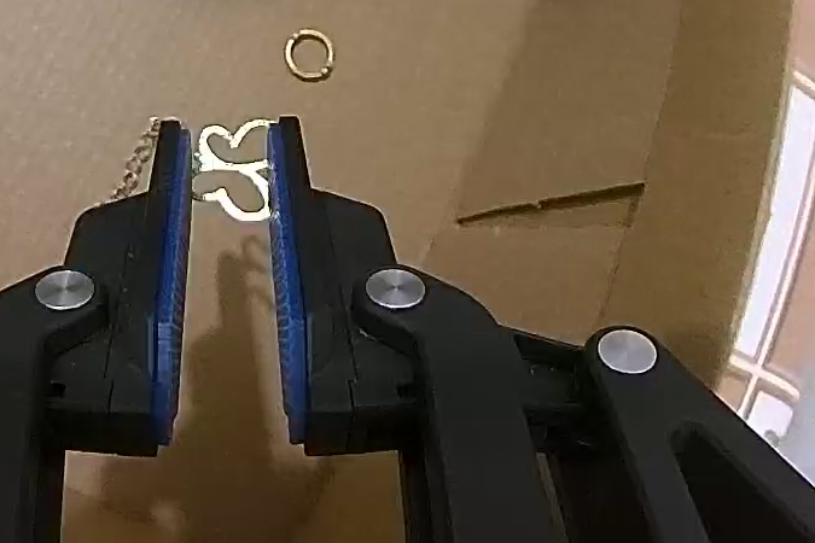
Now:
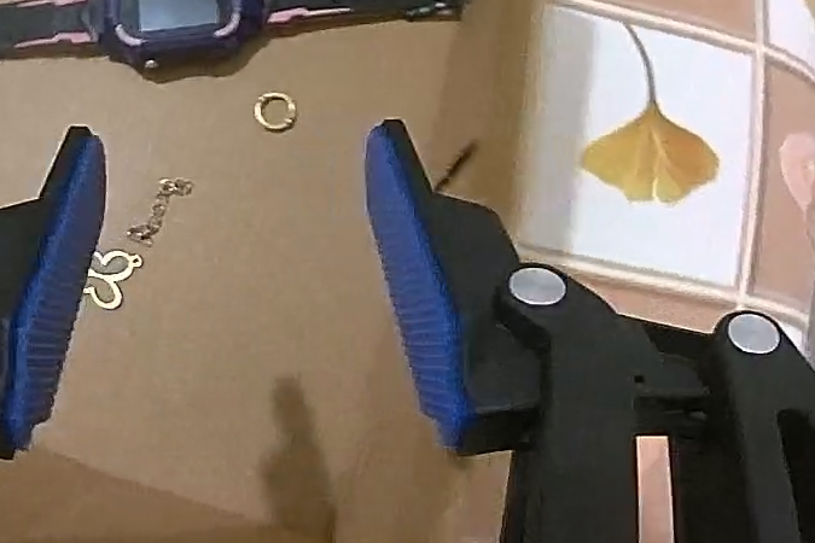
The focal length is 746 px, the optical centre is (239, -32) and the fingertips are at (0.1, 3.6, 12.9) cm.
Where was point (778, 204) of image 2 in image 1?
[810, 270]
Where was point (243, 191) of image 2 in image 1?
[251, 149]
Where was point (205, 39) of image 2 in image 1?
out of view
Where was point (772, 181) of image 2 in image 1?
[811, 244]
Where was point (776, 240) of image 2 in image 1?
[799, 310]
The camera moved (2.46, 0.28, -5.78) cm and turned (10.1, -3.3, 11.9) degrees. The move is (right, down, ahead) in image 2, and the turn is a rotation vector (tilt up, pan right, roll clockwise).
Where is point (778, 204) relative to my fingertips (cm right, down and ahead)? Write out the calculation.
Match in image 1: (810, 270)
Lens distortion: too large to triangulate
Estimated depth ≈ 19.9 cm
Right of the camera ≈ 18.7 cm
Down from the camera ≈ 8.2 cm
From the fingertips = (right, down, depth) - fingertips = (18.7, 8.2, 19.9) - (0.1, 3.6, 12.9) = (18.6, 4.6, 7.0) cm
Between the fingers? no
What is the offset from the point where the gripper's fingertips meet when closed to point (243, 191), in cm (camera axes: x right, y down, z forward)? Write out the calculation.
Match in image 1: (251, 149)
Lens distortion: small
With the camera's turn undone = (251, 149) rotated by (-10.1, 3.3, -11.9) degrees = (350, 285)
Shift in x = 350 - 243 = 107 px
Pixels from centre = 350 - 239 = 111 px
Depth = (focal length * move right - pixels from centre * move ahead) / shift = (746 * 2.46 - 111 * (-5.78)) / 107 = (1835.16 - (-641.58)) / 107 = 2476.74 / 107 = 23.1 cm
Right of the camera ≈ 0.1 cm
Down from the camera ≈ 7.2 cm
From the fingertips = (right, down, depth) - fingertips = (0.1, 7.2, 23.1) - (0.1, 3.6, 12.9) = (0.0, 3.6, 10.2) cm
Between the fingers? no
